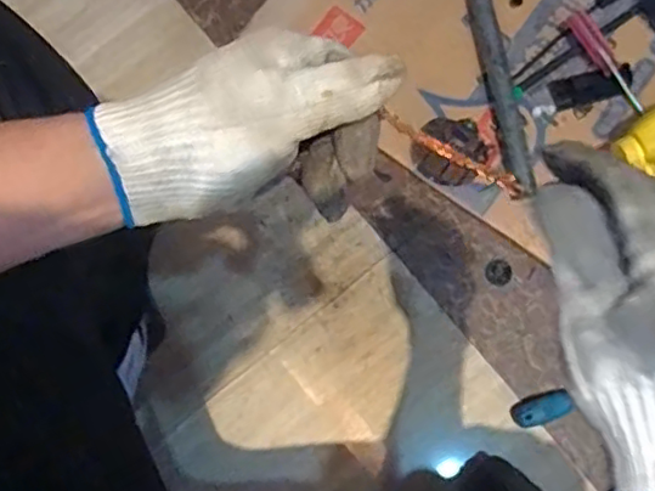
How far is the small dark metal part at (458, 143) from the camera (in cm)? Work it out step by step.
Edges: (414, 152), (488, 152)
True span ≈ 8.4 cm
Span in pixels = 488 - 414 = 74 px
Focal length ≈ 700 px
Depth = focal length · true span / span in pixels = 700 · 8.4 / 74 = 79.5 cm
